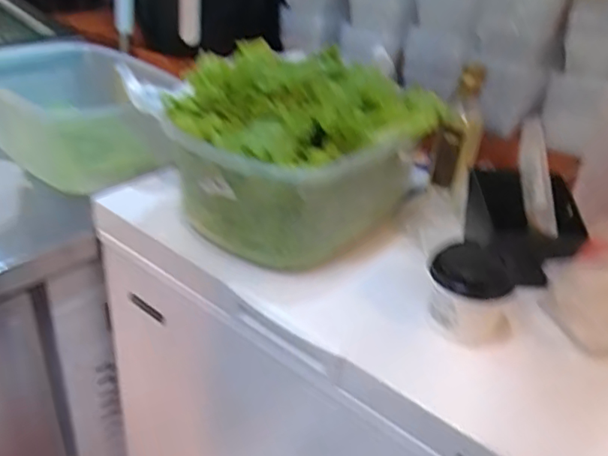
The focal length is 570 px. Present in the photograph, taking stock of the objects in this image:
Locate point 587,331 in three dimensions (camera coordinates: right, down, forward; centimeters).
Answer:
(30.2, 11.1, 60.3)

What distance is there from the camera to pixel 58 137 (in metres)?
0.908

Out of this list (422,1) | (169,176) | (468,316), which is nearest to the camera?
(468,316)

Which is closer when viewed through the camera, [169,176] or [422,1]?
[169,176]

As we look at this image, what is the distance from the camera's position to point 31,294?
772 mm

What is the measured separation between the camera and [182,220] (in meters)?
0.720

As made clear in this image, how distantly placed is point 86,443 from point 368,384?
664 mm

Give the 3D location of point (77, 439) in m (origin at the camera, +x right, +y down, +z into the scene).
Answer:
(-0.392, 0.366, 0.982)

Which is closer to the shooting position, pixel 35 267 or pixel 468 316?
pixel 468 316

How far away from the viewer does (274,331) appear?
0.635 metres

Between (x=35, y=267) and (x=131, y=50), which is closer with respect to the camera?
(x=35, y=267)

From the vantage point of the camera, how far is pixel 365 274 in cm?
69.7

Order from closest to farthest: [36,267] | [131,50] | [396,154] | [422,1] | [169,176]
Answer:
[396,154] → [36,267] → [169,176] → [422,1] → [131,50]

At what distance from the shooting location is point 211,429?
3.514 feet

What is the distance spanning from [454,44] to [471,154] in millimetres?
325

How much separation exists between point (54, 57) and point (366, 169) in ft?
2.502

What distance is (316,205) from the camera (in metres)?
0.624

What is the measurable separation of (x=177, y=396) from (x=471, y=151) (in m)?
0.672

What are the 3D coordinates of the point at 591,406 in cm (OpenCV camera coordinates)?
(27.0, 16.9, 53.3)

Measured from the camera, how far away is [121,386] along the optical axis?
1.009 metres

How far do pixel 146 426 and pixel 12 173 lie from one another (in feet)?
1.701

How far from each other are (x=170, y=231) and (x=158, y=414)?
465 millimetres

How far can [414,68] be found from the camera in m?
1.031
